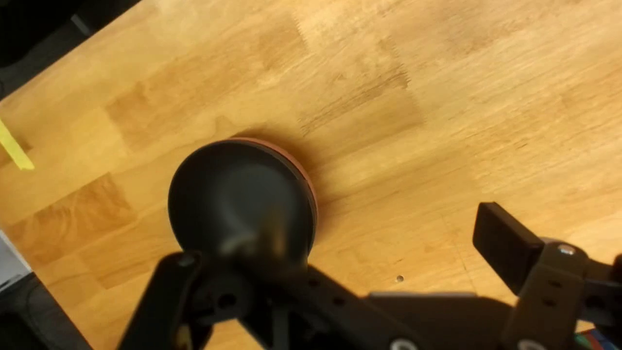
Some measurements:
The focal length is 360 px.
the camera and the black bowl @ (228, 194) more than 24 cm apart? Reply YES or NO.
YES
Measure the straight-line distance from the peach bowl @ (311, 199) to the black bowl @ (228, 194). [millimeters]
120 mm
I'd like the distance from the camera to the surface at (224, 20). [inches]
16.1 in
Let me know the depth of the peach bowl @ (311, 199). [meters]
0.400 m
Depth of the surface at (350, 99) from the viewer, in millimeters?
413 mm
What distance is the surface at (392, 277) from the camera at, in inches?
18.6 in
